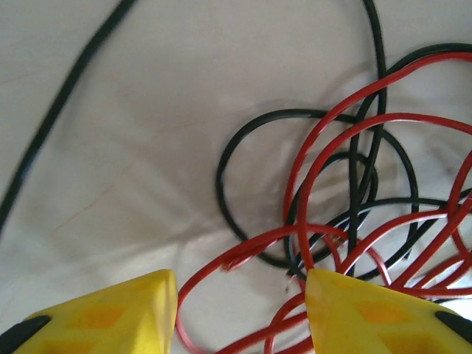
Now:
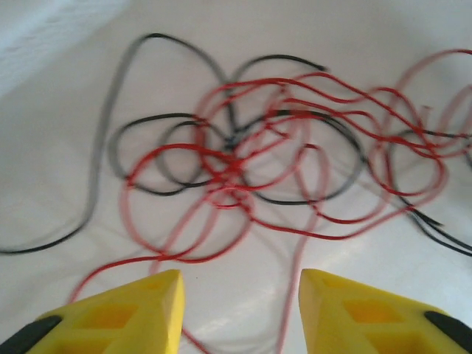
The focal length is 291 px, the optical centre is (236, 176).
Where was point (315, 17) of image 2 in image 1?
out of view
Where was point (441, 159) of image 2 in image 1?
out of view
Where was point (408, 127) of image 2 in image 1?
out of view
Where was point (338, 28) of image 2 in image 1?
out of view
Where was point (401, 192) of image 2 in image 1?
out of view
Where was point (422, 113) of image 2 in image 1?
out of view
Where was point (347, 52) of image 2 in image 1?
out of view
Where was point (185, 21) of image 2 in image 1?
out of view
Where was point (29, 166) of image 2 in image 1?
out of view
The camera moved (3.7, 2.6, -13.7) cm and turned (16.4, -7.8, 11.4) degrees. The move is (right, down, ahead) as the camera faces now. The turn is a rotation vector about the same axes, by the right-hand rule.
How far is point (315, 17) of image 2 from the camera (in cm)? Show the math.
In image 1: out of view, so can't triangulate
Estimated depth ≈ 25.9 cm
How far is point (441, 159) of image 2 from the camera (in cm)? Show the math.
In image 1: out of view, so can't triangulate
Estimated depth ≈ 27.3 cm
